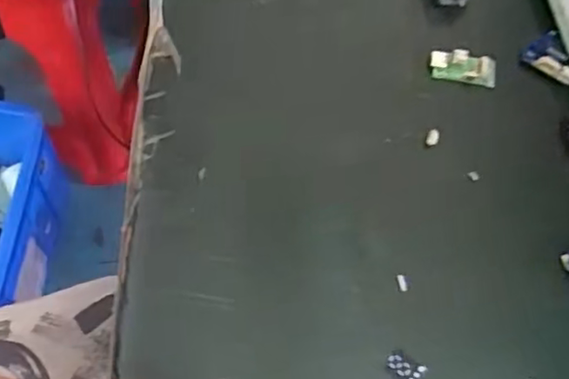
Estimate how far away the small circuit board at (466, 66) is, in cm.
30.5
